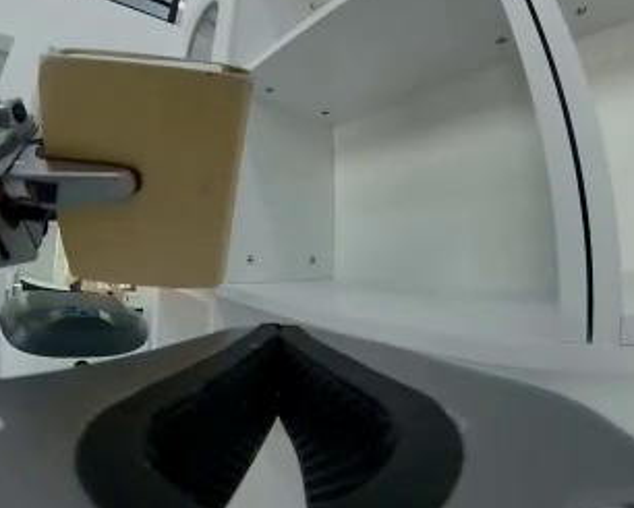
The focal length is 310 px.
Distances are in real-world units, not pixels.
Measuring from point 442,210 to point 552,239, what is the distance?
150 mm

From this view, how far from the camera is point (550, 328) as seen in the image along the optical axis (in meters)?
0.18

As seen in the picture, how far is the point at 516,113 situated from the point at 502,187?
9.9 cm

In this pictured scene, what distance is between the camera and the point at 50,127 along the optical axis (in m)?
0.17

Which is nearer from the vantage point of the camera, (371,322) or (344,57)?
(371,322)

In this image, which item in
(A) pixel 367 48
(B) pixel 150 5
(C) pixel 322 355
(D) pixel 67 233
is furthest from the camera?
(B) pixel 150 5

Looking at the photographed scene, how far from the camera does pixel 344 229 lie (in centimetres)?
56.8

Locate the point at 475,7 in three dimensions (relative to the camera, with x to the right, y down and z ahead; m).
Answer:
(0.177, -0.246, 0.249)

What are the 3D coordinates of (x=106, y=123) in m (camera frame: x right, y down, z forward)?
(-0.151, -0.088, 0.180)

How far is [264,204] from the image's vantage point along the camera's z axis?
477 millimetres

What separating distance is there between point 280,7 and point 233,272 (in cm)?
50.6

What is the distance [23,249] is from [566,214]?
16.02 inches

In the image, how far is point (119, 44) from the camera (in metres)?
1.31

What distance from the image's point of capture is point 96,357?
33.21 inches

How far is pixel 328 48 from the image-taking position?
33.1 centimetres

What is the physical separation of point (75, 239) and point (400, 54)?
0.42 metres

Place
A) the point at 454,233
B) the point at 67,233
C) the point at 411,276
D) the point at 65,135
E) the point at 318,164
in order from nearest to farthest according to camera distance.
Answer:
the point at 65,135
the point at 67,233
the point at 454,233
the point at 411,276
the point at 318,164

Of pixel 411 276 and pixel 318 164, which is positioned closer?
pixel 411 276

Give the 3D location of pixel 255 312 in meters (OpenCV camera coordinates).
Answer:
(-0.090, 0.089, 0.473)

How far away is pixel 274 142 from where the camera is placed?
486mm

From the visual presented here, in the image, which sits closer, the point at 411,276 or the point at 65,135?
the point at 65,135

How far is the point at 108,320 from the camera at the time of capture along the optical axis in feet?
2.97

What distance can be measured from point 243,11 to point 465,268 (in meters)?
0.54
